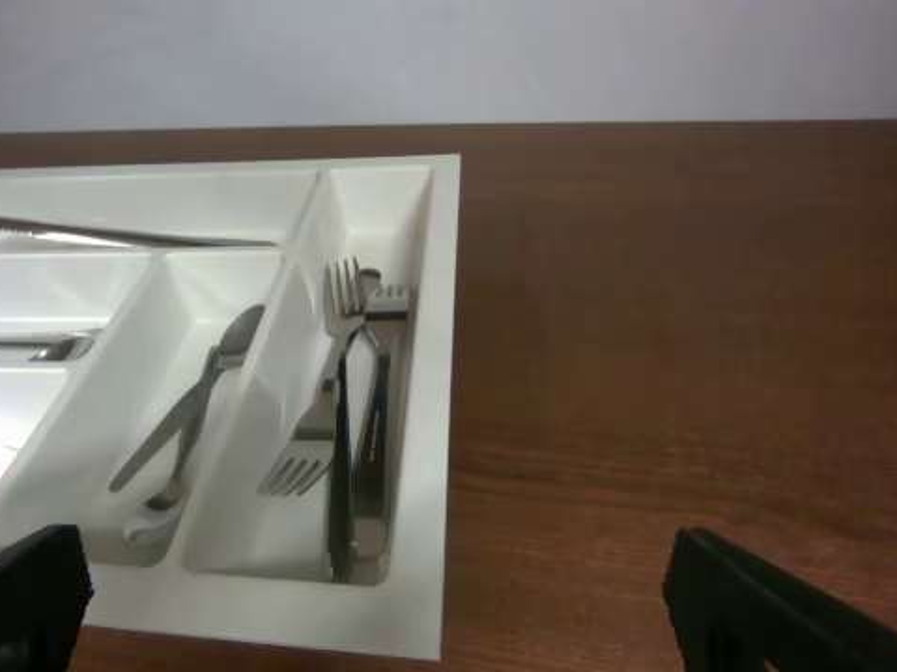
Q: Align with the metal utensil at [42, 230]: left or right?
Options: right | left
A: left
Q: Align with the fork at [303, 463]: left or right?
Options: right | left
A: left
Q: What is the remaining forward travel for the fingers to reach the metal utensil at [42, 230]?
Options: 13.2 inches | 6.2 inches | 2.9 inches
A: 13.2 inches
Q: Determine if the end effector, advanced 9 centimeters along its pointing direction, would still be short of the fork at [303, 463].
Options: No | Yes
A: Yes
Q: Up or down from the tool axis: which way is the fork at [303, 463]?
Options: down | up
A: down
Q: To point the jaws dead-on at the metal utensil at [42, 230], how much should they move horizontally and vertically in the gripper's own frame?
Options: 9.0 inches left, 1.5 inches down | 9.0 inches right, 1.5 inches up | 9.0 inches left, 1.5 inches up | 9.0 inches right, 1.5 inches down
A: 9.0 inches left, 1.5 inches down
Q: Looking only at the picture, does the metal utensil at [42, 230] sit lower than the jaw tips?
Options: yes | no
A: no
